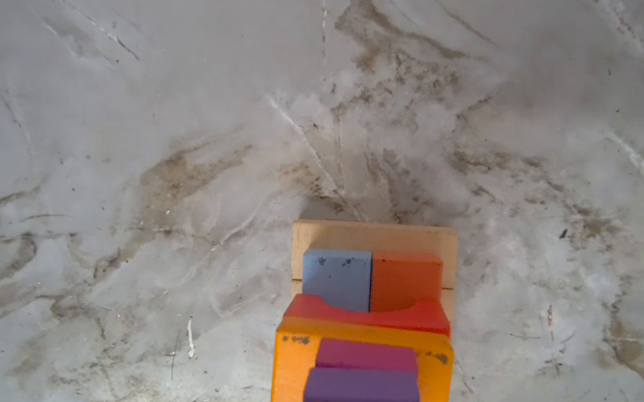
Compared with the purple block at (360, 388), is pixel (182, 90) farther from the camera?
Yes.
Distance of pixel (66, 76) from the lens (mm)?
219 millimetres.
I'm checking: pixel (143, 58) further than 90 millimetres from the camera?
Yes.
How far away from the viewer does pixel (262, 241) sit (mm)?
214 millimetres.
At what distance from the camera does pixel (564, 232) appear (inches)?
7.7 inches.
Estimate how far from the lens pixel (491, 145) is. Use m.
0.198 metres.
